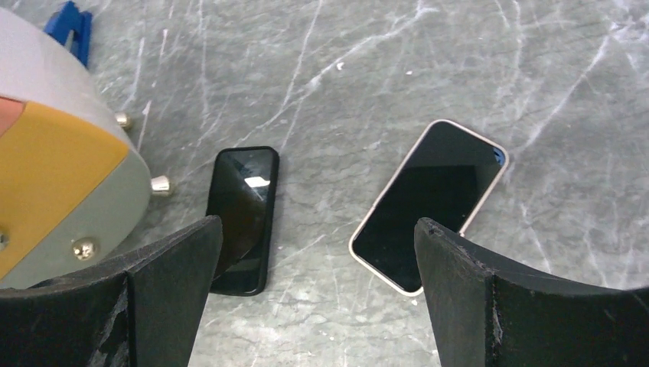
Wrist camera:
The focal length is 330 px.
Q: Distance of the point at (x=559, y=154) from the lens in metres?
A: The depth is 0.279 m.
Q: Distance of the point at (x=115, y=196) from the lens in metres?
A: The depth is 0.309 m.
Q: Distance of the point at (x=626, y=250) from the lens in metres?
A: The depth is 0.248 m.
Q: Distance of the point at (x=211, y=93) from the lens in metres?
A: The depth is 0.408 m.
